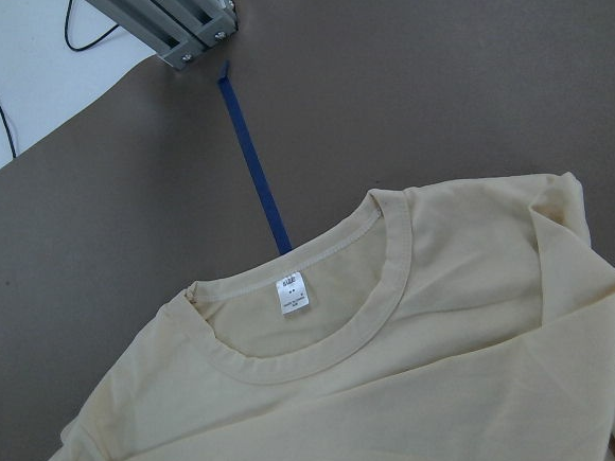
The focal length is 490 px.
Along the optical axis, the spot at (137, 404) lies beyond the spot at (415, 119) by 4.9 cm.
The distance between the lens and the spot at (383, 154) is 33.2 cm.
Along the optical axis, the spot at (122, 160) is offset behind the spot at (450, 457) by 14.3 cm.
